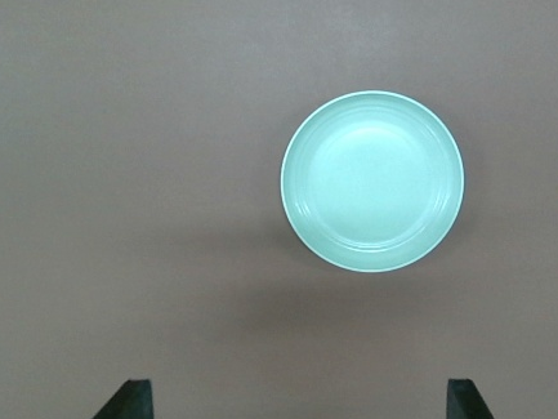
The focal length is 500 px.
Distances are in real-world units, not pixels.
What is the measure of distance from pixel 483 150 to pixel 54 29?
1.589 feet

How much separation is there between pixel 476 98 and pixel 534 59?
75mm

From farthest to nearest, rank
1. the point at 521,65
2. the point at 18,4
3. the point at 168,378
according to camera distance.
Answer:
the point at 168,378, the point at 18,4, the point at 521,65

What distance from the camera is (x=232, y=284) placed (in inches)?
23.27

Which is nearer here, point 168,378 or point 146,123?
point 146,123

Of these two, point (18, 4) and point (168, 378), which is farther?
point (168, 378)

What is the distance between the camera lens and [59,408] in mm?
641

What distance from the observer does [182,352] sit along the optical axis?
613 millimetres

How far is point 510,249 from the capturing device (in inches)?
21.78

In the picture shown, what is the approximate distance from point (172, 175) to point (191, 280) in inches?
4.84

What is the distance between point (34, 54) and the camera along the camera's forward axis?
563mm

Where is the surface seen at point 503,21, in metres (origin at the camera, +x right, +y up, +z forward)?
(0.241, 0.203, 0.509)

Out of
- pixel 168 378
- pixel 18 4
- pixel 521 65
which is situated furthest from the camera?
pixel 168 378

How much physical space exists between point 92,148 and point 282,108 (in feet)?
0.711

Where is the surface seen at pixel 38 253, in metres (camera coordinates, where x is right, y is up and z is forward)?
(-0.275, -0.050, 0.605)

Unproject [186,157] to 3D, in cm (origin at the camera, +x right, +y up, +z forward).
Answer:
(-10.2, 5.8, 56.9)

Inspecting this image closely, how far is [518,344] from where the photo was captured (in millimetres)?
573

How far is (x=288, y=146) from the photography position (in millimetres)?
531

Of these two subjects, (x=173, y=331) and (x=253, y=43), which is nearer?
(x=253, y=43)

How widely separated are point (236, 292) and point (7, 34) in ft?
1.226

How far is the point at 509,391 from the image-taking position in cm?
58.5

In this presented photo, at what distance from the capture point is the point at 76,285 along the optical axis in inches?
23.96

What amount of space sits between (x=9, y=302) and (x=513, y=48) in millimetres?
643
